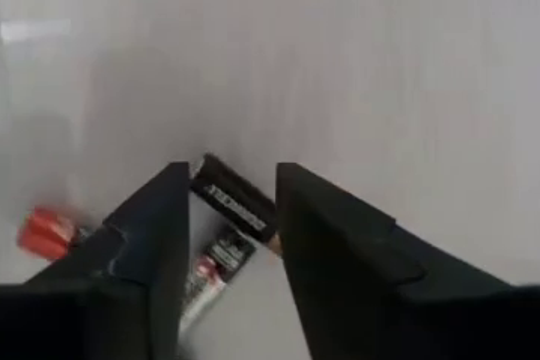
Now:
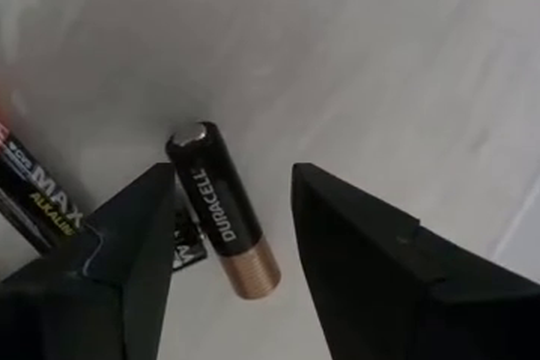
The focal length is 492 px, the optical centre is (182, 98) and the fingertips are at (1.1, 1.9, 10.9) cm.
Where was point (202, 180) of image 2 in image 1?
[216, 192]
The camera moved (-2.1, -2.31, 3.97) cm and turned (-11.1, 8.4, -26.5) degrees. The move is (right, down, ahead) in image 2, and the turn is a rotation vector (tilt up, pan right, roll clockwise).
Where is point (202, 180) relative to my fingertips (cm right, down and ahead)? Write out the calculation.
Match in image 1: (216, 192)
Lens distortion: small
Without the rotation = (216, 192) rotated by (11.1, -8.4, 26.5) degrees = (123, 88)
Parallax in y = 88 - 180 = -92 px
Pixels from centre = 88 - 98 = -10 px
Depth = (focal length · move down - pixels from centre · move ahead) / parallax = (492 · (-2.31) - (-10) · 3.97) / (-92) = (-1136.52 - (-39.7)) / (-92) = -1096.82 / (-92) = 11.9 cm
Right of the camera = (x - centre x) · depth / focal length = (202 - 182) · 11.9 / 492 = 0.5 cm
Down from the camera = (y - centre y) · depth / focal length = (180 - 98) · 11.9 / 492 = 2.0 cm
From the fingertips = (right, down, depth) - fingertips = (0.5, 2.0, 11.9) - (1.1, 1.9, 10.9) = (-0.6, 0.1, 1.0) cm
Between the fingers? maybe
